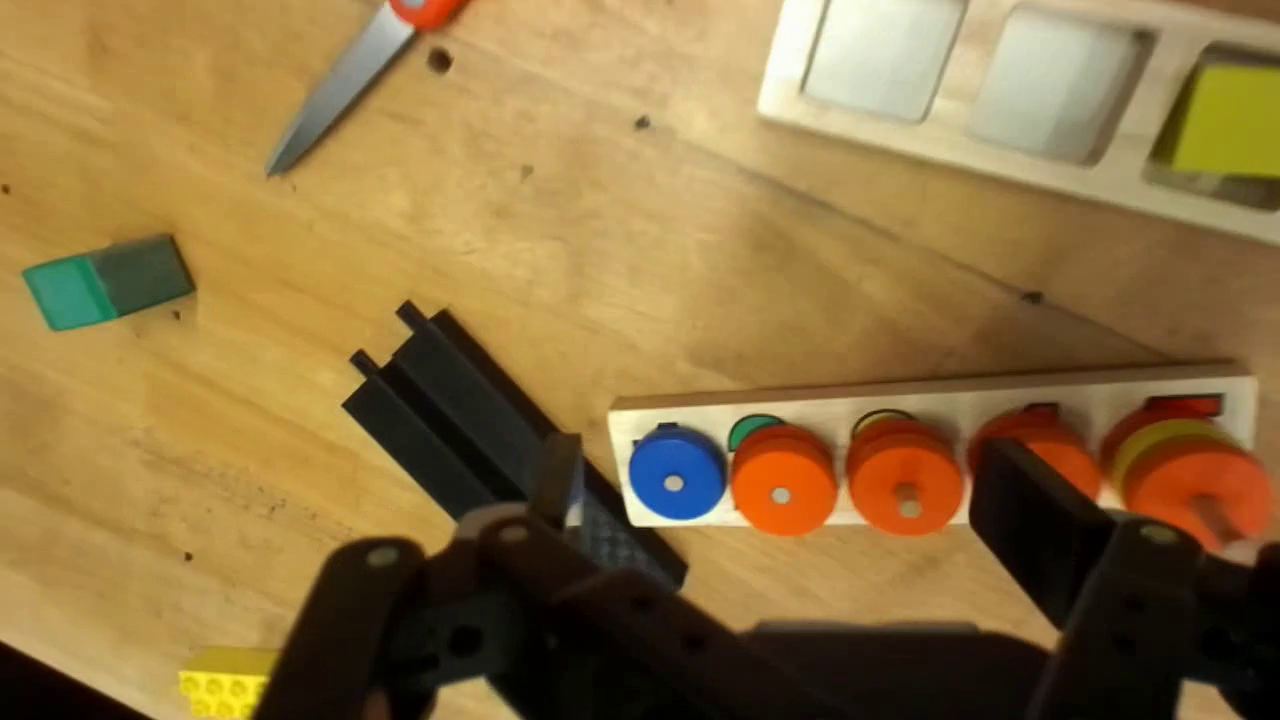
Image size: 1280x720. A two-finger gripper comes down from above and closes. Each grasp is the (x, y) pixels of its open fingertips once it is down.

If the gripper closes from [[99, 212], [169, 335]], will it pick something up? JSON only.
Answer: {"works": true}

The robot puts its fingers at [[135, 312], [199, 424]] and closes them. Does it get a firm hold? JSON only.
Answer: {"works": false, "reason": "finger_hits_object"}

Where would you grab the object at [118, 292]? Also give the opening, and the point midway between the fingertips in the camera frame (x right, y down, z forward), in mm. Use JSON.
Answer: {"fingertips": [[107, 218], [159, 327]], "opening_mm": 49, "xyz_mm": [-220, -39, 317]}

